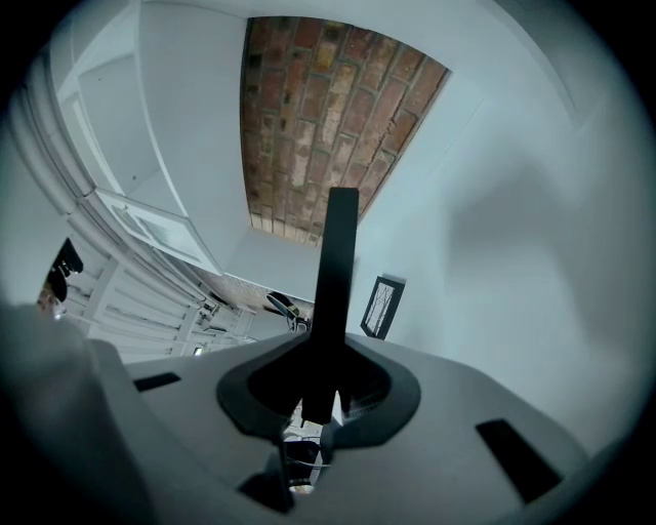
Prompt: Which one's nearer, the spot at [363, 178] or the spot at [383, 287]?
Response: the spot at [383, 287]

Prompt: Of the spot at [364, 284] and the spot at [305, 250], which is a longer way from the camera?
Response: the spot at [305, 250]

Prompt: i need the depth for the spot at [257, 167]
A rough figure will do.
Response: 0.49 m

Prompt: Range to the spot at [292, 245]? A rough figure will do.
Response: 0.68 m

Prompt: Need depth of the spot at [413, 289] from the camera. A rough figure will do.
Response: 0.28 m

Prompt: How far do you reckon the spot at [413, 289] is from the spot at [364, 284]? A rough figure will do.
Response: 0.26 m

